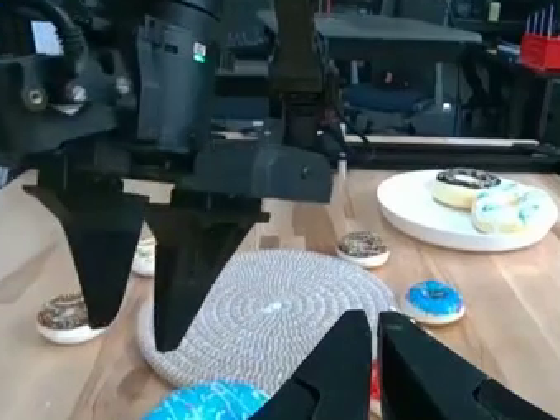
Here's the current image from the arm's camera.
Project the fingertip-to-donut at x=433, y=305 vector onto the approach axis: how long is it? 26.9 centimeters
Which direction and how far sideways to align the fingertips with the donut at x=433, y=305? Right: 6.9 centimeters
